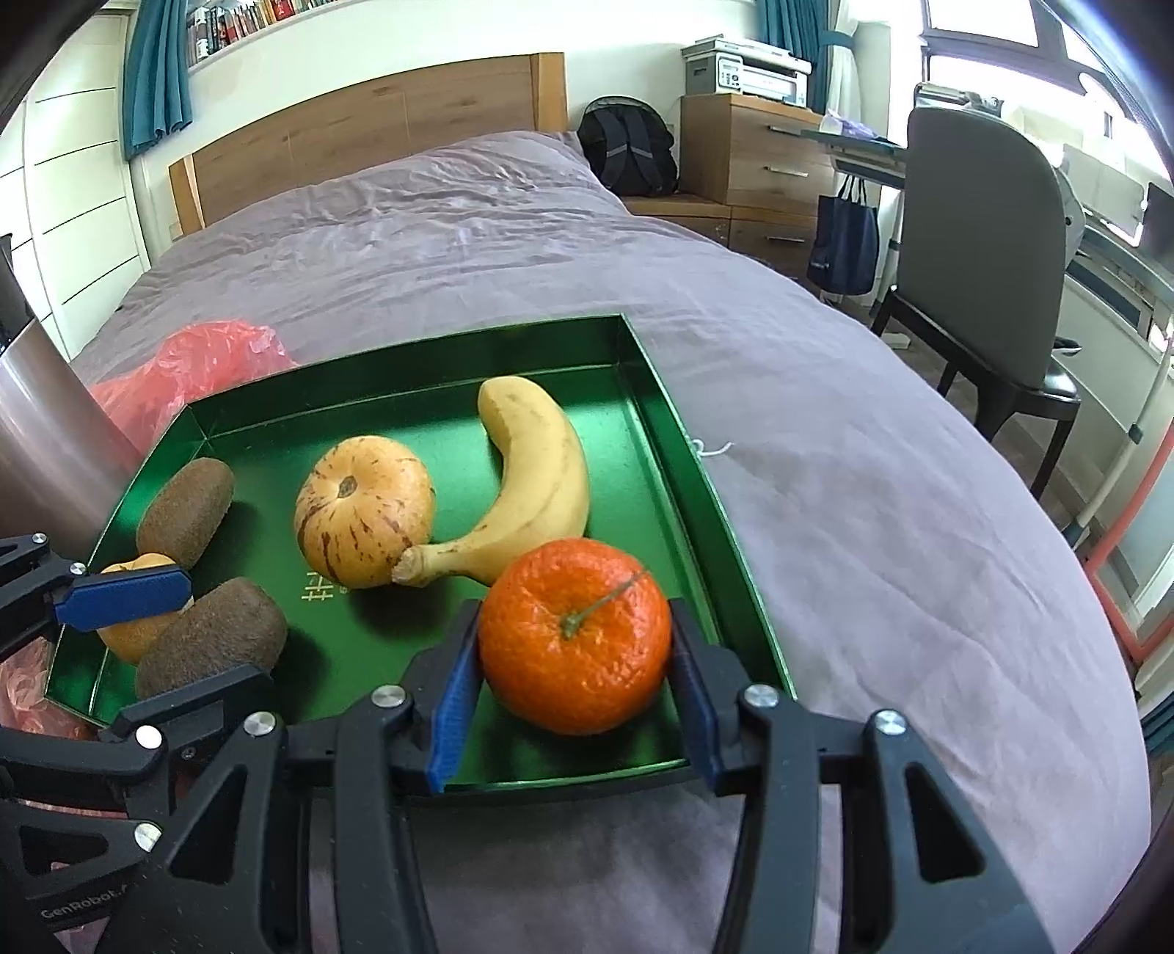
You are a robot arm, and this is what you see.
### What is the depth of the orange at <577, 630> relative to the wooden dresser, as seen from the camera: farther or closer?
Closer

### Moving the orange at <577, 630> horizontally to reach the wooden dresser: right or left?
Right

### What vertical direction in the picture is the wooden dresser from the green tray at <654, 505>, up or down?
Up

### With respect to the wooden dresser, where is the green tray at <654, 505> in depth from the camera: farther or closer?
Closer

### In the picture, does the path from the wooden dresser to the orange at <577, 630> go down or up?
Down

